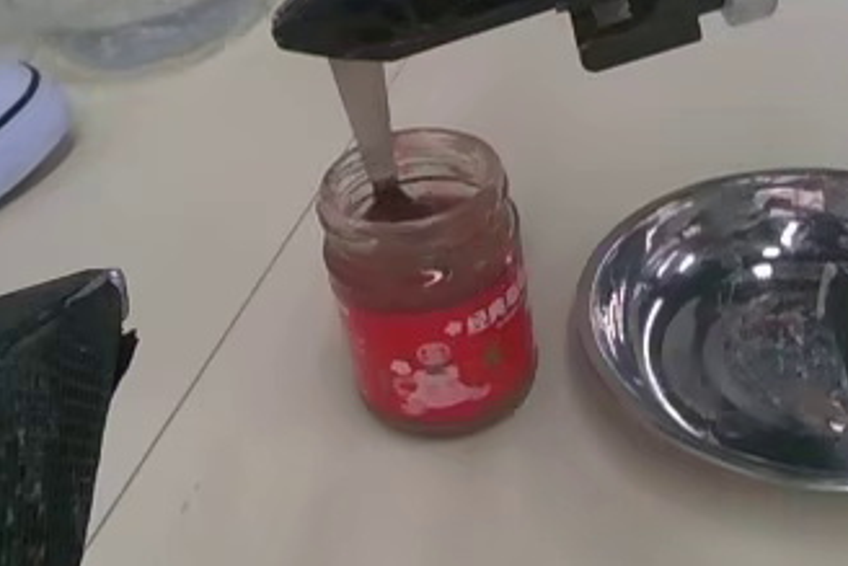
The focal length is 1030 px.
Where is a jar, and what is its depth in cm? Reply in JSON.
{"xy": [427, 270], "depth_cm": 26.0}
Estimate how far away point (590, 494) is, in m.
0.277
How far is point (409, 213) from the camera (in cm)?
27.5
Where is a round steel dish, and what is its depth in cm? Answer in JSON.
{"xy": [704, 332], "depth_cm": 30.5}
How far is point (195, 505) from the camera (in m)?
0.301
